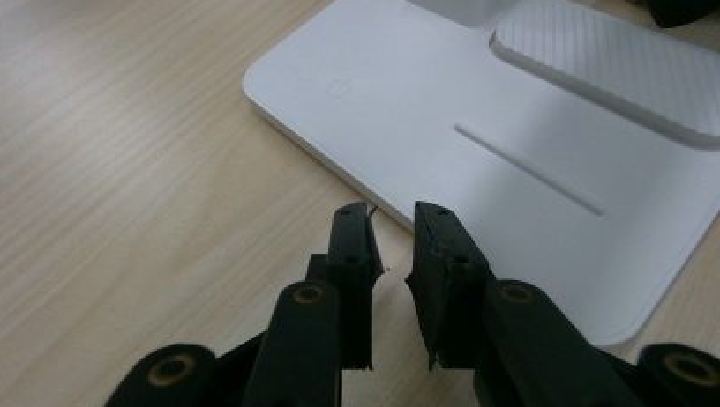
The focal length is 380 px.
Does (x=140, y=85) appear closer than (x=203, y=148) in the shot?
No

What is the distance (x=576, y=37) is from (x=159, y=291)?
0.18m

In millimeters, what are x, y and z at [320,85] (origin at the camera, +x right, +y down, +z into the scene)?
(-16, -48, 157)

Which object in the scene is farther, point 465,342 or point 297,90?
point 297,90

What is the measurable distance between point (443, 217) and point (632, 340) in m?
0.08

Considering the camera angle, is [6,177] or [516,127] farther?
[6,177]

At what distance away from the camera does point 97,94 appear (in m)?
0.19

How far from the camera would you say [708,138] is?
11.7 cm

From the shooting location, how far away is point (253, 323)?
0.12m

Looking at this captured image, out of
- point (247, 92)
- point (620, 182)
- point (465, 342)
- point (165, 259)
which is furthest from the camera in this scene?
point (247, 92)

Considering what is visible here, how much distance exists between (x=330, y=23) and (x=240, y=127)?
0.206ft

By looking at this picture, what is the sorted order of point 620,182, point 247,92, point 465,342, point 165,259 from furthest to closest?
point 247,92
point 165,259
point 620,182
point 465,342

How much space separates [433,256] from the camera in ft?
0.25

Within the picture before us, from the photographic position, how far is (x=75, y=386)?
12.1 centimetres

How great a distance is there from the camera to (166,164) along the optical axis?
0.537ft

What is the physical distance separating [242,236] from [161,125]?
0.08 meters

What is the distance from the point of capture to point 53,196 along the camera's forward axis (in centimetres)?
16.1

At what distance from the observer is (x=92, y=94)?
0.19m

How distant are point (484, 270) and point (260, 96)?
4.93 inches

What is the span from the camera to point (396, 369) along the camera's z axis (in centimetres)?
11.4

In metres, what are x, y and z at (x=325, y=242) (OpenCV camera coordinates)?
(-0.012, 0.014, 0.137)

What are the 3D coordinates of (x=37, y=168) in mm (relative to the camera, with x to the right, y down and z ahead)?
(-145, -16, 171)
